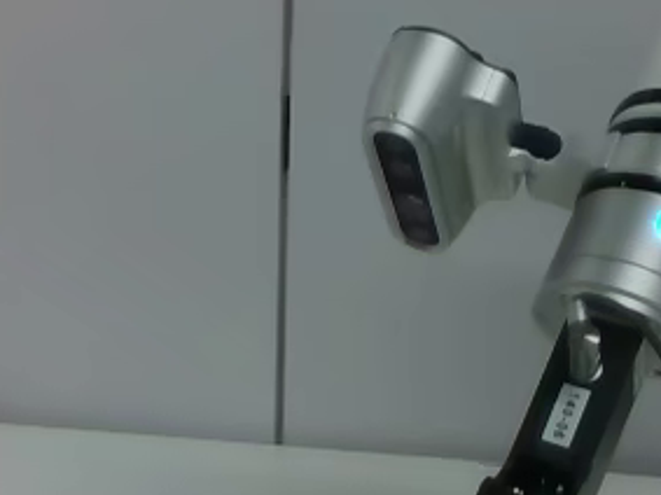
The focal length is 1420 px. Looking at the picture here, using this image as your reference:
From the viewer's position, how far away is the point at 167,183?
0.82 m

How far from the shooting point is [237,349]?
0.83 metres

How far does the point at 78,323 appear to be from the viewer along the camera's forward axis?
33.10 inches

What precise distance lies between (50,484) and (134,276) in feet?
0.47

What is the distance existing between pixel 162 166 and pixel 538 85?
21.4 cm

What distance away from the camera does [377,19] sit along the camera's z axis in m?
0.79

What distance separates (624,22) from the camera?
0.78 metres

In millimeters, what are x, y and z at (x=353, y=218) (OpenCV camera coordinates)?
(13, -17, 812)

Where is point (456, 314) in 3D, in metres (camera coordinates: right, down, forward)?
(0.072, 0.038, 0.816)

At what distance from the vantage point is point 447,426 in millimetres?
827

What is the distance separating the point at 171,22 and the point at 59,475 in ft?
0.85

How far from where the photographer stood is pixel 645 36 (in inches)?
30.52

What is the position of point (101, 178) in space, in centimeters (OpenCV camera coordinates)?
(-13.3, -4.0, 82.3)

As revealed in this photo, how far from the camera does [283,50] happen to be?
2.622 ft

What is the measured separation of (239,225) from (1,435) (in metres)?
0.19

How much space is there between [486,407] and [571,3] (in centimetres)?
22.8

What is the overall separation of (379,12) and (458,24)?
43 mm

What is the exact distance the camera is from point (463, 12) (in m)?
0.79
